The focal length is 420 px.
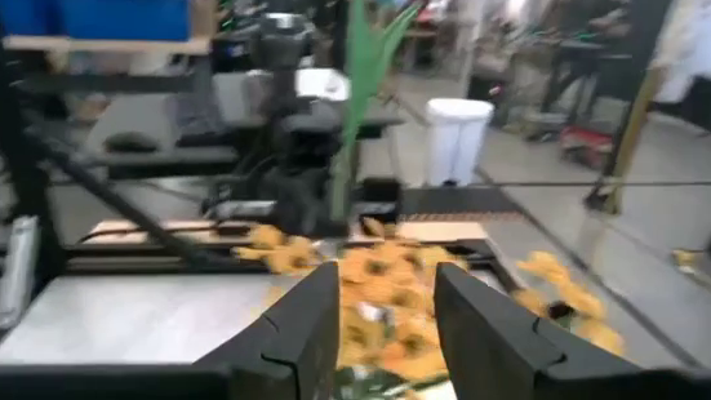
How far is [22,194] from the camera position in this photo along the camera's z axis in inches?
22.28

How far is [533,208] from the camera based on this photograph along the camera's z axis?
11.166 ft

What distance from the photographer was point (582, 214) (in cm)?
337.9

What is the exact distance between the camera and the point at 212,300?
622 millimetres

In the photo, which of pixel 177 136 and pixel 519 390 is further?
pixel 177 136

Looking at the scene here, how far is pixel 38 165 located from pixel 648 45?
4.473 meters

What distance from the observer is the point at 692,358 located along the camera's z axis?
6.597ft

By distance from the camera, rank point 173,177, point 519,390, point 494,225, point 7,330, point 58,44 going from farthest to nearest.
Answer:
point 494,225
point 58,44
point 173,177
point 7,330
point 519,390

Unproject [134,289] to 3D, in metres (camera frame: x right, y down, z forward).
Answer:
(-0.341, 0.138, 0.628)

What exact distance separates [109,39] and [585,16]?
4.473 metres

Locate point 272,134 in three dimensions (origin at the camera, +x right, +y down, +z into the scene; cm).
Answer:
(-9.5, -7.5, 47.7)

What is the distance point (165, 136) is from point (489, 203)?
9.243 ft

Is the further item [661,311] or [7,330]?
[661,311]

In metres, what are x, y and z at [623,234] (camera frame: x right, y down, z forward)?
(2.005, 0.256, 3.122)

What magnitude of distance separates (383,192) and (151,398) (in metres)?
0.424

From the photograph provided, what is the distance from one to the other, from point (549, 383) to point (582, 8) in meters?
5.349

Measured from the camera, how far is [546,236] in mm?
2985

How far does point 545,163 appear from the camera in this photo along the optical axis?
170.25 inches

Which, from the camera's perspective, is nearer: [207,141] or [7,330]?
[7,330]

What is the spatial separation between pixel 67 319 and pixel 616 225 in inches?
142.31

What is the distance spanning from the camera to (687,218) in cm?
345.9

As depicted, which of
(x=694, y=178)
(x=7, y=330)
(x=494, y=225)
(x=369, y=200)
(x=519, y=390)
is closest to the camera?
(x=519, y=390)

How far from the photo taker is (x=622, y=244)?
9.781ft
